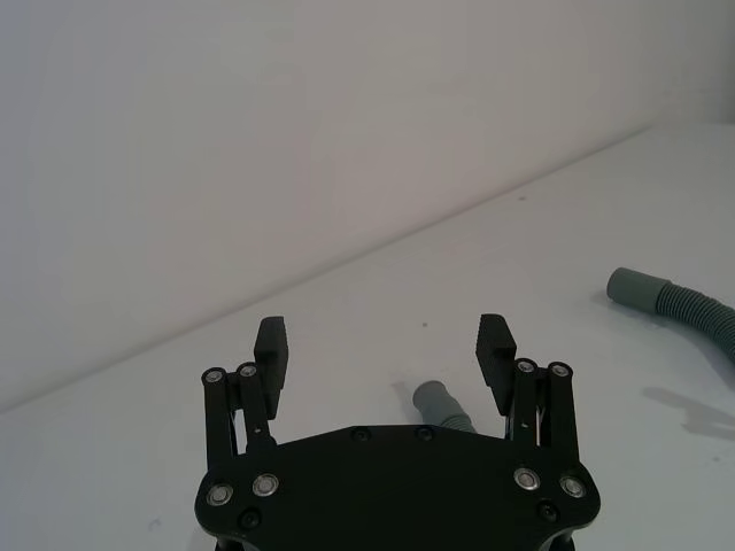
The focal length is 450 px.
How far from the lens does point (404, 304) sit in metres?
0.455

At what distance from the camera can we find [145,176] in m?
0.417

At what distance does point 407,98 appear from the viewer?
52.8 cm

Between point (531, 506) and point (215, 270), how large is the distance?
447 millimetres

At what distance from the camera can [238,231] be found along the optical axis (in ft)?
1.598

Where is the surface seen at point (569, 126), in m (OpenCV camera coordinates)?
(0.294, -0.219, 0.652)

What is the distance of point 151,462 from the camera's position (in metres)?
0.370

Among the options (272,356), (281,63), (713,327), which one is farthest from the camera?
(281,63)

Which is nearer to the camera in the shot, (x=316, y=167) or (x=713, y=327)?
(x=713, y=327)

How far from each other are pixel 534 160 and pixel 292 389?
484 millimetres

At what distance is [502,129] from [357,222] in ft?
0.770

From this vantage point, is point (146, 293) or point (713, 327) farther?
point (146, 293)

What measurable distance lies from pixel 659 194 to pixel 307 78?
0.422 m

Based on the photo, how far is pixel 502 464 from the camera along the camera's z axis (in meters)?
0.104

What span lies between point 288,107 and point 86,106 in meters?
0.181

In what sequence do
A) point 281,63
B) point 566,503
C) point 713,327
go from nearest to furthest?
1. point 566,503
2. point 713,327
3. point 281,63

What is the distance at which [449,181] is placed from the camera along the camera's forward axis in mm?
601

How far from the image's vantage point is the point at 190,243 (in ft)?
1.522

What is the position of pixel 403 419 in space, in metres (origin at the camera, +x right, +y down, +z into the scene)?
(0.027, 0.105, 0.333)

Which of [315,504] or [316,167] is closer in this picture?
[315,504]

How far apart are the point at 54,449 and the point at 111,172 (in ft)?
0.825

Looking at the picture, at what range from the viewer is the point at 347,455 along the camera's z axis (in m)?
0.107

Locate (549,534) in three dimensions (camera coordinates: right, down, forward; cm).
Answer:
(3.6, 5.1, 8.9)
